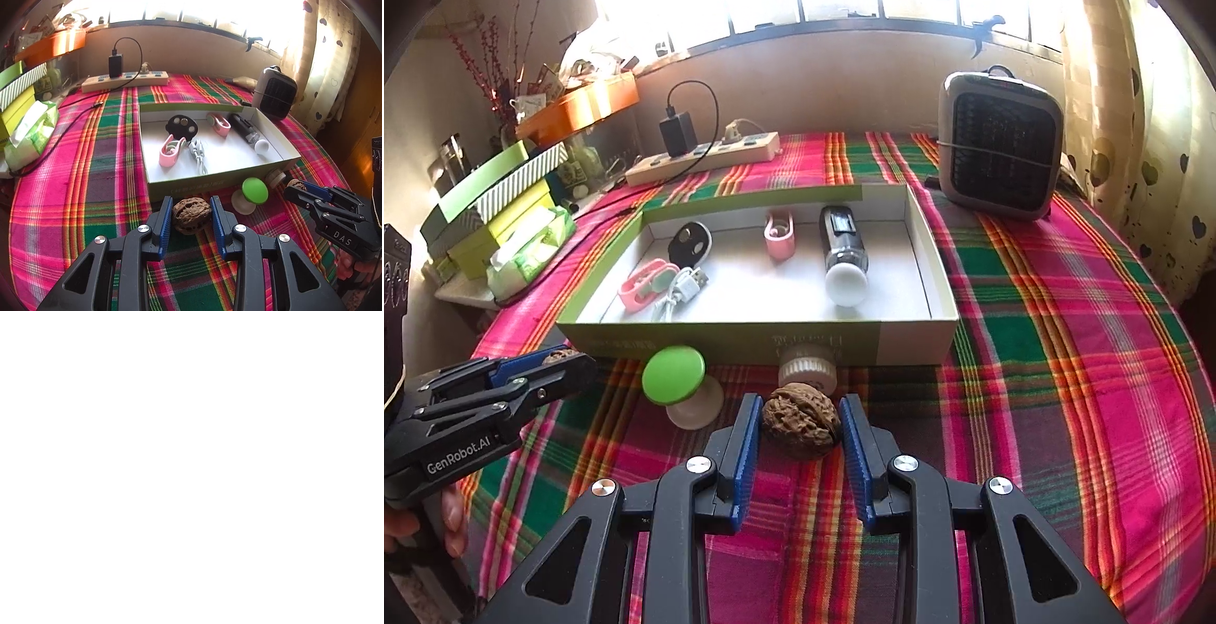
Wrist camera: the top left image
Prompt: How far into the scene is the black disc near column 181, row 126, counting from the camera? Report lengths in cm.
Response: 21.1 centimetres

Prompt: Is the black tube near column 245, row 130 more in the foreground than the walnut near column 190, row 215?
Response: no

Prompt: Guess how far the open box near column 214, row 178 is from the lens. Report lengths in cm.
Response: 14.4 centimetres

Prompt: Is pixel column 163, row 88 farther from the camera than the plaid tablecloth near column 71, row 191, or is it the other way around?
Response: pixel column 163, row 88

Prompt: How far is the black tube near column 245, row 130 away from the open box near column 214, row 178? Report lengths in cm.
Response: 14.1 centimetres

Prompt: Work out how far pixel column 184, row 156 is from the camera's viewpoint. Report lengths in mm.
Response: 197 millimetres

